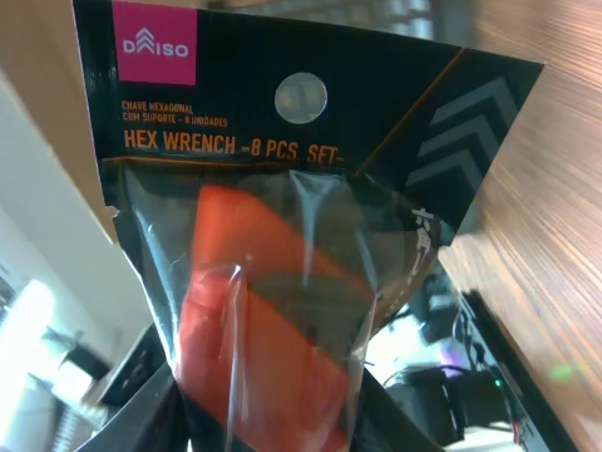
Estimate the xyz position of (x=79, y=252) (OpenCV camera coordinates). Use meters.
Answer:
(-1.566, 0.191, 2.741)

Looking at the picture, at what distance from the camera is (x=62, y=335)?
2.602 meters

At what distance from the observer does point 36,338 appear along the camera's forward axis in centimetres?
209.0

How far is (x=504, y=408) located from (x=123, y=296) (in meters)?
3.007

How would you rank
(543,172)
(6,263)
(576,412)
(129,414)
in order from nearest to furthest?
1. (129,414)
2. (543,172)
3. (576,412)
4. (6,263)

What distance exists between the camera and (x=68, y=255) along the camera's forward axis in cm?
272.8

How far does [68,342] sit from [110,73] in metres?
3.104

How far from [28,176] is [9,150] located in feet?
0.616

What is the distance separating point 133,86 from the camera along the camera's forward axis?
82 mm

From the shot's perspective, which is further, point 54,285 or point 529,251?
point 54,285

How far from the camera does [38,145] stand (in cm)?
229.7

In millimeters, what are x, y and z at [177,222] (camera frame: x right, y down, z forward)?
(-27, -1, 86)

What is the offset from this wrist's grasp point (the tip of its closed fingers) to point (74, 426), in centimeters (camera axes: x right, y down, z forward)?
(-143.2, 124.2, 236.0)

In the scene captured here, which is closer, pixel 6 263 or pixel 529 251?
pixel 529 251

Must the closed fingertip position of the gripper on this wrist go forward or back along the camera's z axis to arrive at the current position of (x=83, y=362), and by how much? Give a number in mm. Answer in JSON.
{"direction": "forward", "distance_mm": 280}

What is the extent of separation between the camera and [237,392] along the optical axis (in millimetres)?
72

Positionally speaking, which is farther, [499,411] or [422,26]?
[499,411]

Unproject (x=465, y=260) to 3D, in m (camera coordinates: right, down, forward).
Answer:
(0.247, 0.052, 0.637)

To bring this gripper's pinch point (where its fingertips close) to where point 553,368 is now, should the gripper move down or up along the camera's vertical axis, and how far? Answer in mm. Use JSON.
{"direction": "down", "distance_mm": 116}

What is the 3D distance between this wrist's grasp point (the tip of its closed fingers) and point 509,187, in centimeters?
43.5

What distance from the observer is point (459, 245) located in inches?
25.70

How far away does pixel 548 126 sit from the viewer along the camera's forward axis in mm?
366

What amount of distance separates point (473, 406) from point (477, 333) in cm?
11.2

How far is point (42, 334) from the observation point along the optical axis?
2.399 metres

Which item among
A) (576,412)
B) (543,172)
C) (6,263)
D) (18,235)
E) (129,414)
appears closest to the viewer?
(129,414)

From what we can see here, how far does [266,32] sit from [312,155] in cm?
2.7

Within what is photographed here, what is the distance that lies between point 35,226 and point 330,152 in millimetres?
3048
